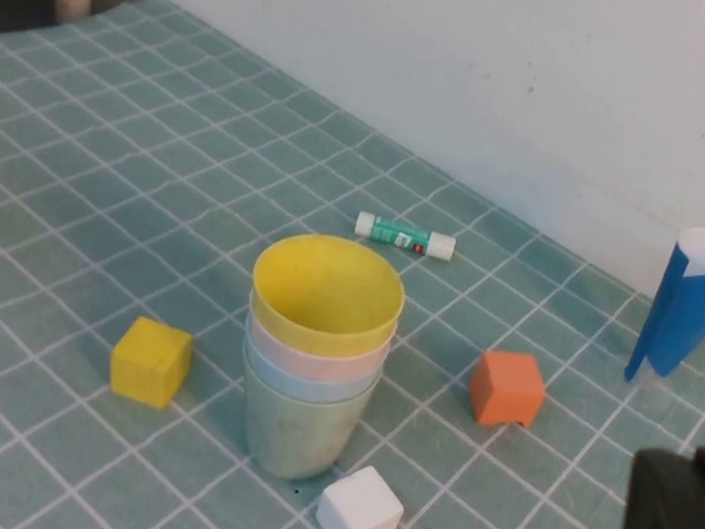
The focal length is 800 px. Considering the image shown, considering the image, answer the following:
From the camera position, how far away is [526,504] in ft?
1.651

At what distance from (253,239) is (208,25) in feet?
1.066

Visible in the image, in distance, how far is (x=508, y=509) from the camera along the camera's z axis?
19.61 inches

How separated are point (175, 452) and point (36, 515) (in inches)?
3.23

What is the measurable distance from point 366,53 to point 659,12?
0.888ft

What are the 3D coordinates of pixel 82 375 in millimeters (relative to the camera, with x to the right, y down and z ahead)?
(-170, 71, 509)

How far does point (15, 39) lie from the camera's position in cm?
76.9

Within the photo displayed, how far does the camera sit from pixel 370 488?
448 millimetres

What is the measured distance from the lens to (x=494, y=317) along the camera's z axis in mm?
620

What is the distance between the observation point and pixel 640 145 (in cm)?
60.5

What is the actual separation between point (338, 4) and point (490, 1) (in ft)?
0.523

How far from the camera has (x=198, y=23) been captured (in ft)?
2.795

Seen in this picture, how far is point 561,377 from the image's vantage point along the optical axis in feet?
1.931

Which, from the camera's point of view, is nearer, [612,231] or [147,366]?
[147,366]

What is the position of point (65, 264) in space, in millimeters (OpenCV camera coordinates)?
(-204, 0, 575)

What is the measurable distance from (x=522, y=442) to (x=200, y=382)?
21.9 cm

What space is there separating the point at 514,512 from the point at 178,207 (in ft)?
1.131

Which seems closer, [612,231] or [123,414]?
[123,414]

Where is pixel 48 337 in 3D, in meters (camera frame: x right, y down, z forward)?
(-0.198, 0.048, 0.526)

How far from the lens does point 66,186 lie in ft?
2.083

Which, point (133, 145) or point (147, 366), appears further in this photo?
point (133, 145)
